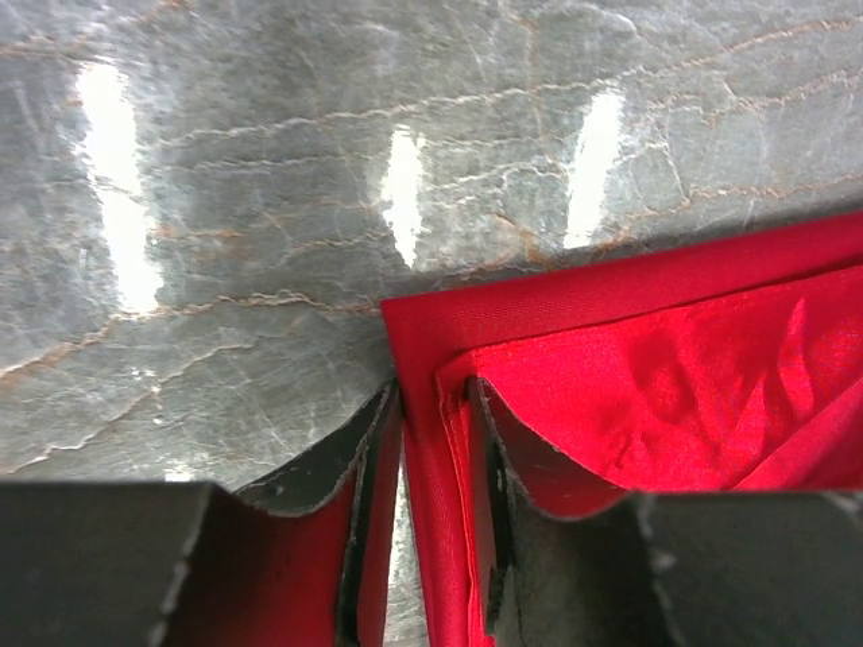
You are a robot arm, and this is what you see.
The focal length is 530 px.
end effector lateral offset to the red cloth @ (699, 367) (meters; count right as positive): +0.092
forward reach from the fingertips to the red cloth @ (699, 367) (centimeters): 2.4
